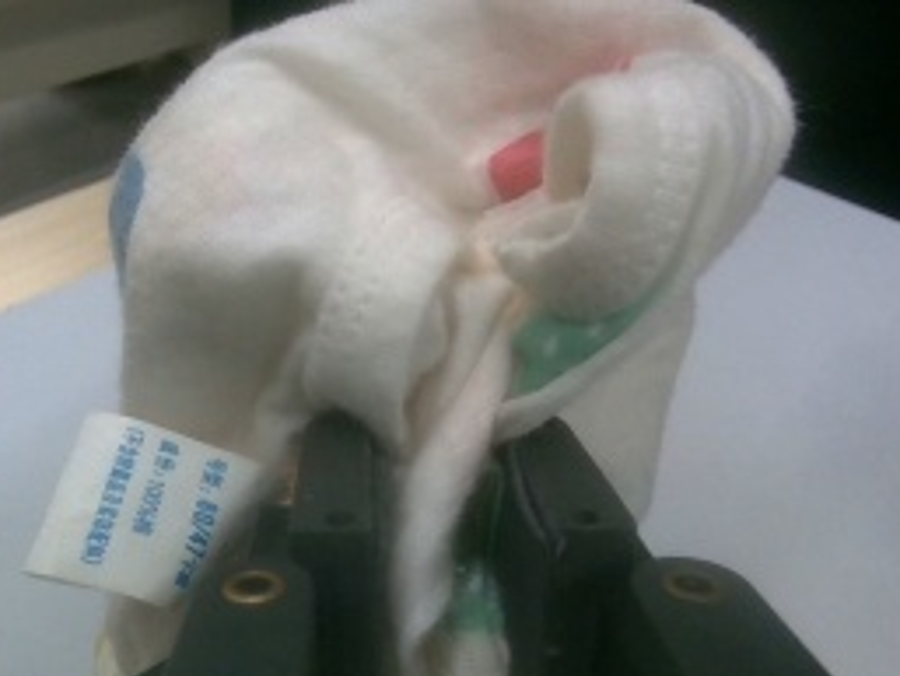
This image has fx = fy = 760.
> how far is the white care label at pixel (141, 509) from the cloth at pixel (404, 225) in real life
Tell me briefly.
Approximately 4.6 cm.
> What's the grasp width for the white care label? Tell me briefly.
Best guess: 1.9 cm.
